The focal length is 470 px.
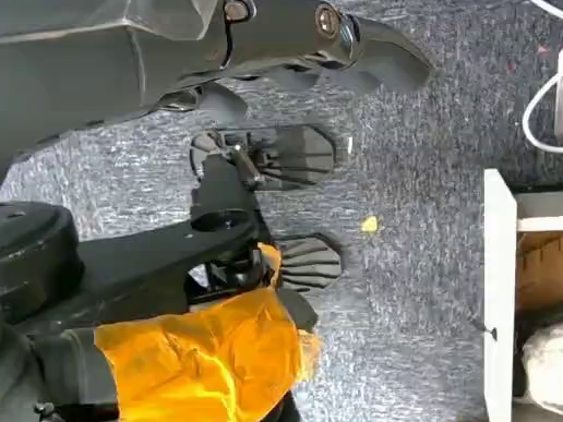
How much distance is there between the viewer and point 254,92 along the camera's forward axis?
28.52 inches

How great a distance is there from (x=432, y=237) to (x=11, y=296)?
0.610 m

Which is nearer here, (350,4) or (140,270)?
(140,270)

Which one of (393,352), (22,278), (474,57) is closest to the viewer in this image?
(22,278)

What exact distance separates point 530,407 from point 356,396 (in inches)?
12.12

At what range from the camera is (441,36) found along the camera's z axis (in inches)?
24.62

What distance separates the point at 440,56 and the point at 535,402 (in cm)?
52.7

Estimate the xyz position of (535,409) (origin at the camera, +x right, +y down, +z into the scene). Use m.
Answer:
(0.389, 0.305, 0.687)

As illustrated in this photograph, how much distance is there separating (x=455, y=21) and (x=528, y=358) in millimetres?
478

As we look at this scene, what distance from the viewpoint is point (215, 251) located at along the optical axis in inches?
13.20

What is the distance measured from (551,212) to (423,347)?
1.168 ft

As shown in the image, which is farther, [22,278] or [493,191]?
[493,191]

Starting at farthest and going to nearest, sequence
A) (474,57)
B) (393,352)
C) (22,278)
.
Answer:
(393,352)
(474,57)
(22,278)

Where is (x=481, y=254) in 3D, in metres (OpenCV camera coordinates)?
(0.315, 0.069, 0.717)

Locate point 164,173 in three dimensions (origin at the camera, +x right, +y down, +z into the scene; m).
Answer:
(-0.205, -0.065, 0.834)

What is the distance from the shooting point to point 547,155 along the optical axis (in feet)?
2.073

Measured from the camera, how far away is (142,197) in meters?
0.860

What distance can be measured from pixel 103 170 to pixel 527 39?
0.714 metres

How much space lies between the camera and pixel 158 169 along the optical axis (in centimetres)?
83.5

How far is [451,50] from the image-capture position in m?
0.627

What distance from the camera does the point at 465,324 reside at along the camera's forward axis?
76.7 centimetres

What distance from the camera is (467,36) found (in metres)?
0.616
